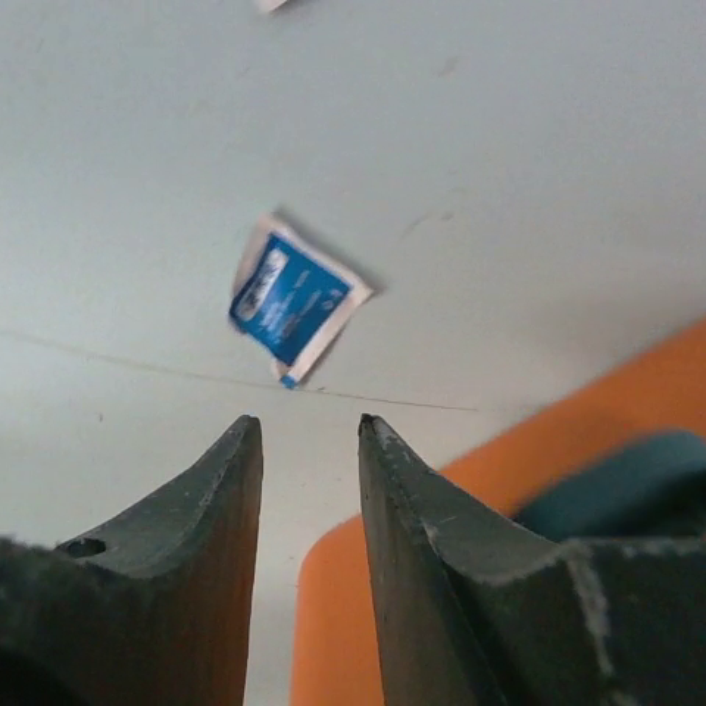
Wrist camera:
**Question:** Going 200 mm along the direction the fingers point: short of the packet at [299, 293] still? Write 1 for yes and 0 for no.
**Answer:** 0

